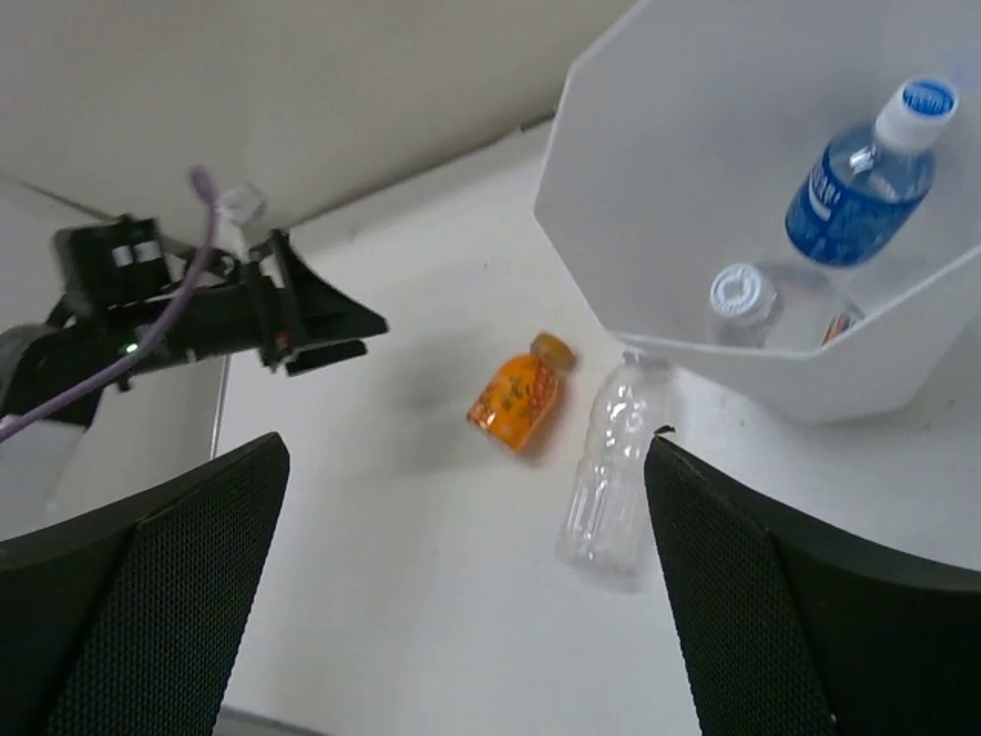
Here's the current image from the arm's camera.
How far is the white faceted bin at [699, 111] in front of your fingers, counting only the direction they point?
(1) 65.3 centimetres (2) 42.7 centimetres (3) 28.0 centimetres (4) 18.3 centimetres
(3) 28.0 centimetres
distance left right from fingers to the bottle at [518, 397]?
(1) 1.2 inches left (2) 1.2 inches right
(2) 1.2 inches right
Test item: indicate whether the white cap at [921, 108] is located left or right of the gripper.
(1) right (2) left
(1) right
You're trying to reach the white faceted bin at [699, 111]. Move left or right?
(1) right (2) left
(1) right
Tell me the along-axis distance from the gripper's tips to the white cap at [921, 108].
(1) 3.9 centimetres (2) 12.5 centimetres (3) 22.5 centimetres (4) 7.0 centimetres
(3) 22.5 centimetres
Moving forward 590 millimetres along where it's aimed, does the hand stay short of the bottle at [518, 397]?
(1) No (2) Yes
(1) No
